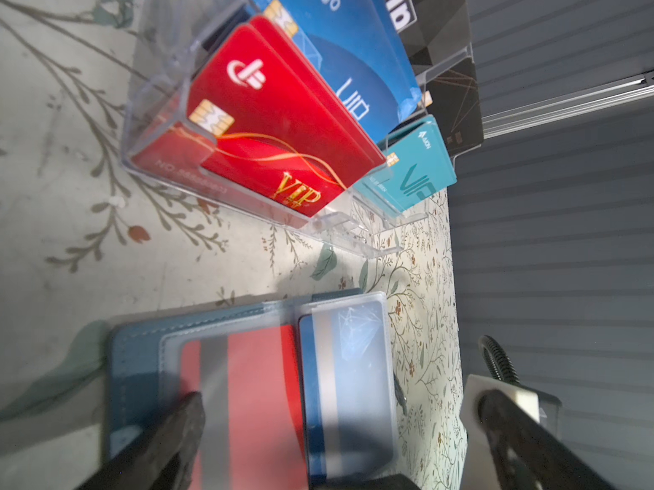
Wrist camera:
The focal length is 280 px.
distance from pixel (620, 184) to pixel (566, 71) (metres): 0.246
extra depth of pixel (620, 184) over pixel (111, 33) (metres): 0.462
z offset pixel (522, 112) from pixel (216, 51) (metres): 0.579
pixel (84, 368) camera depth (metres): 0.082
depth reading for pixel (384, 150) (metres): 0.155
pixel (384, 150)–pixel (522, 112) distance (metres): 0.711
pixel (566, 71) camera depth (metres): 0.547
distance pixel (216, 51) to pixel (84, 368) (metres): 0.088
